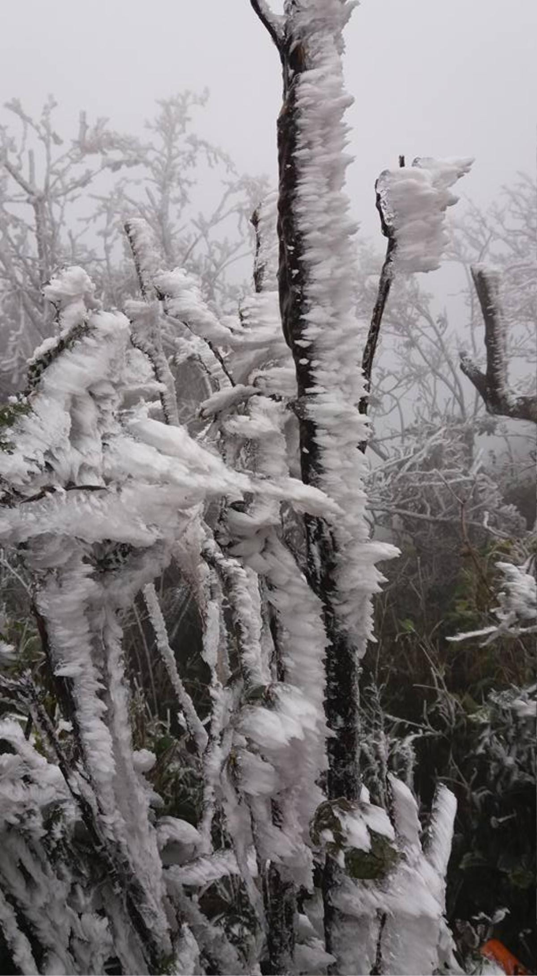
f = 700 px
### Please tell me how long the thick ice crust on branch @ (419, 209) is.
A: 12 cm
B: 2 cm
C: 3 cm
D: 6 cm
A: 12 cm

